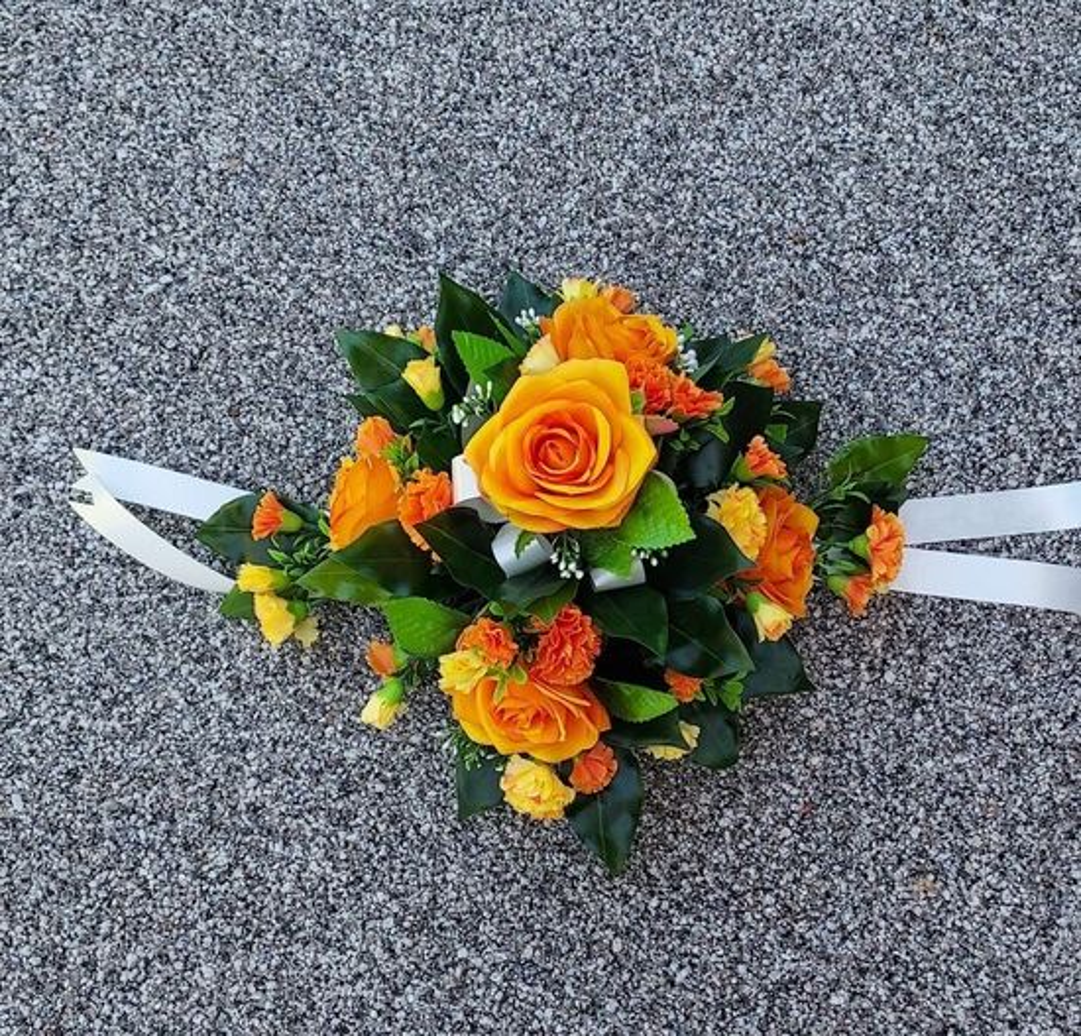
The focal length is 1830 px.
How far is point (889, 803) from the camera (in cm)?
107.3
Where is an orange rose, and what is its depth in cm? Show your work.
Position in the image: (565, 449)
Edge pixels: (490, 502), (629, 400)
Size in the image = √((629 − 490)² + (502 − 400)²) = 172 px
Physical size ≈ 8.1 cm
Distance = focal length × physical size ÷ size in the image = 1830 × 8.1 ÷ 172 = 86.2 cm
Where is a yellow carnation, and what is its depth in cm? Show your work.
Position in the image: (535, 789)
Edge pixels: (506, 769), (565, 808)
Size in the image = √((565 − 506)² + (808 − 769)²) = 71 px
Physical size ≈ 3.8 cm
Distance = focal length × physical size ÷ size in the image = 1830 × 3.8 ÷ 71 = 97.9 cm
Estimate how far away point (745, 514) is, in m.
0.93
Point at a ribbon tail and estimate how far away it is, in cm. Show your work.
Position in the image: (142, 539)
Edge pixels: (75, 488), (227, 592)
Size in the image = √((227 − 75)² + (592 − 488)²) = 184 px
Physical size ≈ 10.9 cm
Distance = focal length × physical size ÷ size in the image = 1830 × 10.9 ÷ 184 = 108.4 cm
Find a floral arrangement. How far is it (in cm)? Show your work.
Position in the image: (570, 539)
Edge pixels: (199, 533), (901, 539)
Size in the image = √((901 − 199)² + (539 − 533)²) = 702 px
Physical size ≈ 36.6 cm
Distance = focal length × physical size ÷ size in the image = 1830 × 36.6 ÷ 702 = 95.4 cm
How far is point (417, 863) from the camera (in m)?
1.08
